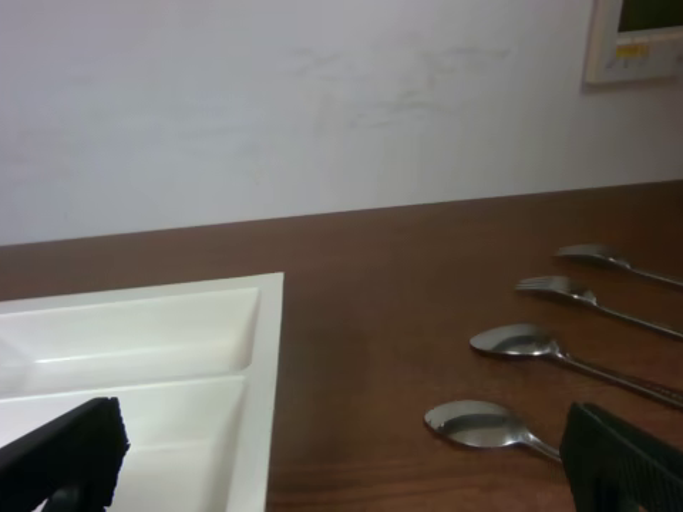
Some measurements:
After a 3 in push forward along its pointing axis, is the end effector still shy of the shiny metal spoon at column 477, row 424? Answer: yes
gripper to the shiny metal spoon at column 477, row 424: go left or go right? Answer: right
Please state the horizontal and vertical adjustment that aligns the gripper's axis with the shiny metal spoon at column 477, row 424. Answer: 3.6 in right, 6.3 in down
